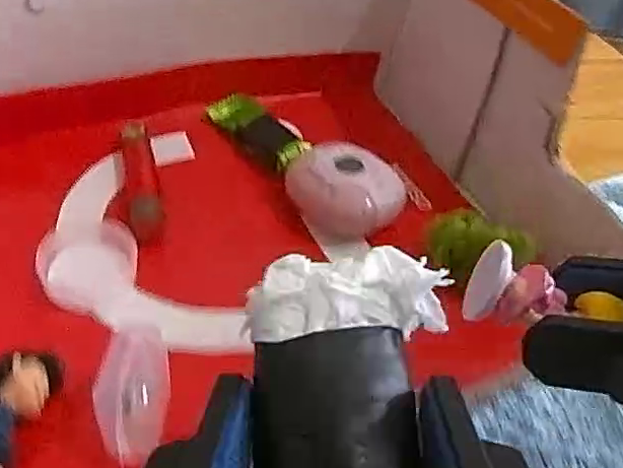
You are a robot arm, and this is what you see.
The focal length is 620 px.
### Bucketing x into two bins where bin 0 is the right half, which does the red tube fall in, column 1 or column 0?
column 1

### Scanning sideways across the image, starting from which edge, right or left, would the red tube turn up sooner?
left

